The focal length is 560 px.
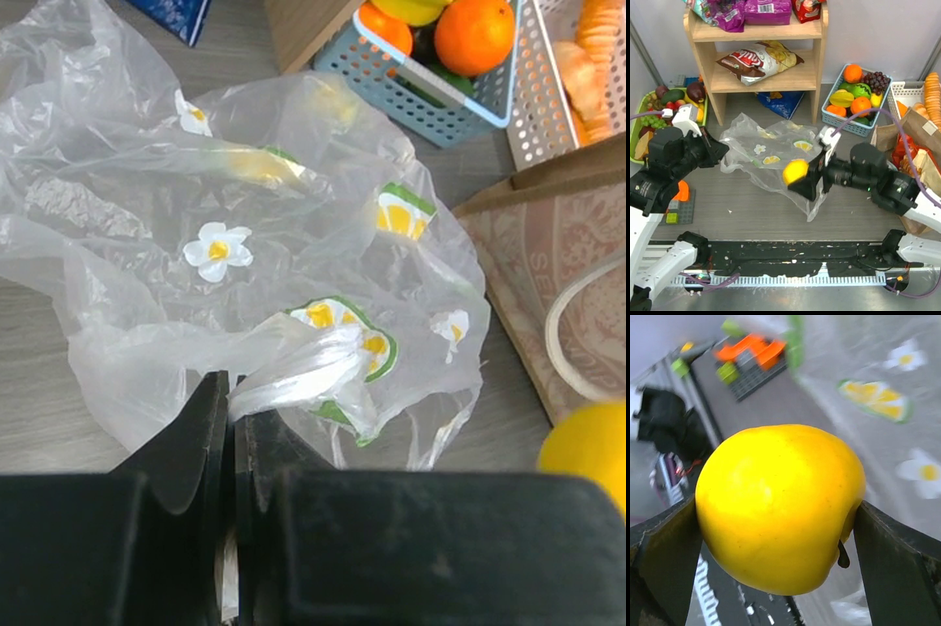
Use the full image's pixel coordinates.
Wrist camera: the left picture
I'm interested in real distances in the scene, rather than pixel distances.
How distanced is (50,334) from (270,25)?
388 mm

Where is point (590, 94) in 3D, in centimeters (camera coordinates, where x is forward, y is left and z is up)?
(77.5, -35.3, 28.2)

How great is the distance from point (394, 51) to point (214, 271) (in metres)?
0.358

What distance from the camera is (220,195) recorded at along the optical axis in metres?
0.309

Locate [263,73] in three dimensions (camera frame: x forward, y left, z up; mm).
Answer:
(559, 50, 239)

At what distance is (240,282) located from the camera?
0.983 feet

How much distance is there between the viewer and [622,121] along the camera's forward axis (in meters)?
0.829

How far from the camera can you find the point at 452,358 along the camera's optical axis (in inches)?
12.49

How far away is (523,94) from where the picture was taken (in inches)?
28.75

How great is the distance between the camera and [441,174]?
2.226 feet

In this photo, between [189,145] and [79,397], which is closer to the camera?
[189,145]

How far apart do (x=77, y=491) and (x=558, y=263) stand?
0.581 metres

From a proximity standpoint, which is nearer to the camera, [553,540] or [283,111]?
[553,540]

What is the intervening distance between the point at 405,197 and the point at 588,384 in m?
0.321

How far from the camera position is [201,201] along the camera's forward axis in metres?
0.302

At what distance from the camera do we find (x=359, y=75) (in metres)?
0.588

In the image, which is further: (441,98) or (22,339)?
(441,98)
